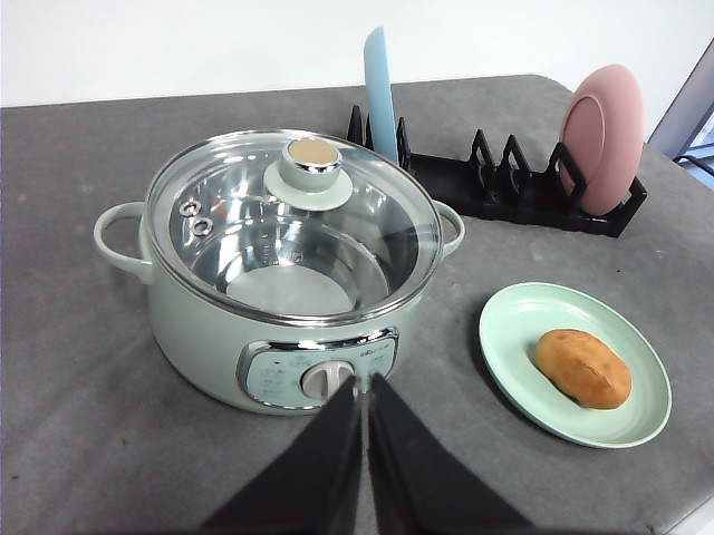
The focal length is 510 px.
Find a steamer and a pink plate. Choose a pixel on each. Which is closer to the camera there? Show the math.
Steamer: pixel (224, 323), depth ≈ 34.3 cm
Pink plate: pixel (605, 138), depth ≈ 64.2 cm
Comparison: 34.3 < 64.2
Closer: steamer
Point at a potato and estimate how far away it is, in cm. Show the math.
Position in the image: (582, 369)
Opposite edges: (562, 391), (606, 344)
Apparent size = √((606 − 562)² + (391 − 344)²) = 64 px
True size ≈ 6.4 cm
Distance from the camera = focal length × true size ÷ apparent size = 510 × 6.4 ÷ 64 = 51.0 cm
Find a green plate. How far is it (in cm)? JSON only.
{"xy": [524, 336], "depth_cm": 56.8}
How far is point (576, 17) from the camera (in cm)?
114.8
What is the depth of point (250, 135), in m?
0.480
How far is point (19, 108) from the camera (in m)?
0.687
